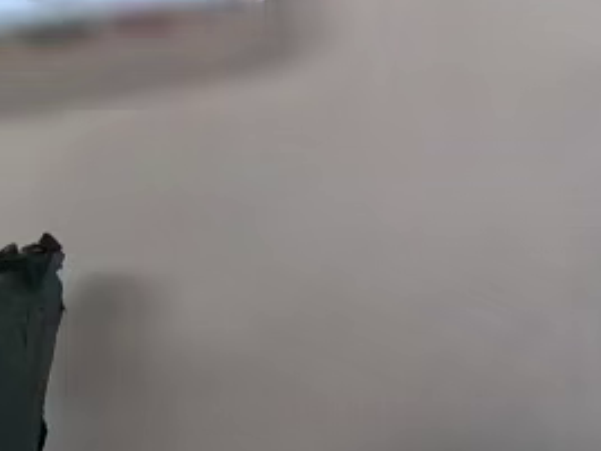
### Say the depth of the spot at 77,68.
Roughly 11.3 cm.

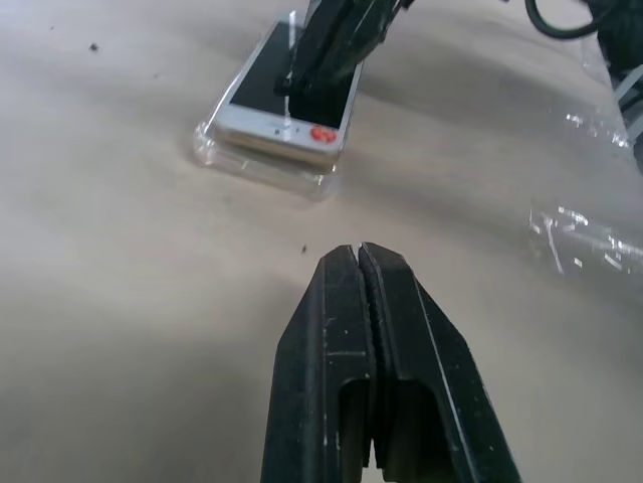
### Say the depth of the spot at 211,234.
Roughly 13.6 cm.

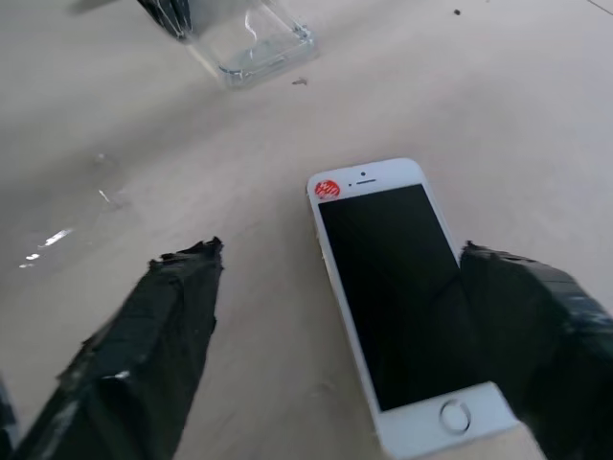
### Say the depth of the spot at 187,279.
Roughly 7.4 cm.

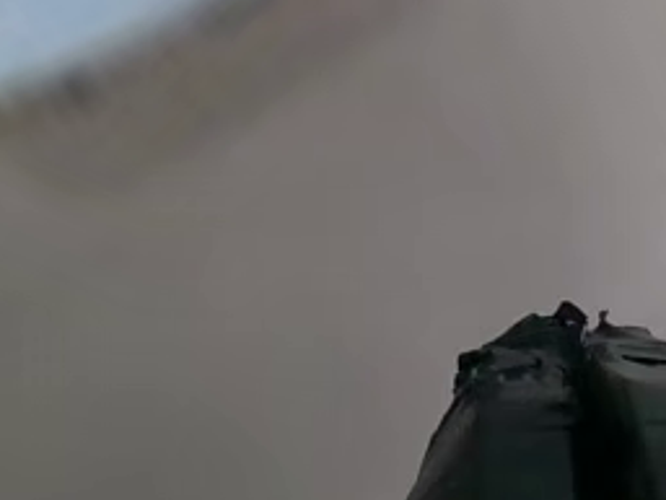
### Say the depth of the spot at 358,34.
Roughly 12.1 cm.

